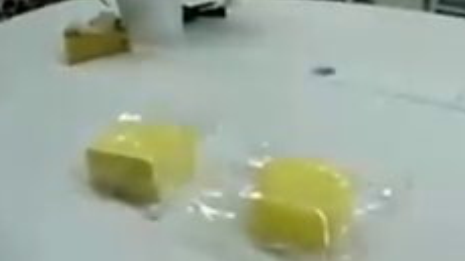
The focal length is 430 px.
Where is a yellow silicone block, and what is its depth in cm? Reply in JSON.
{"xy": [138, 162], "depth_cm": 36.0}
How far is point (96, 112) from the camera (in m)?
0.57
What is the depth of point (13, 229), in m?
0.34
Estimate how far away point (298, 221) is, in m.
0.29
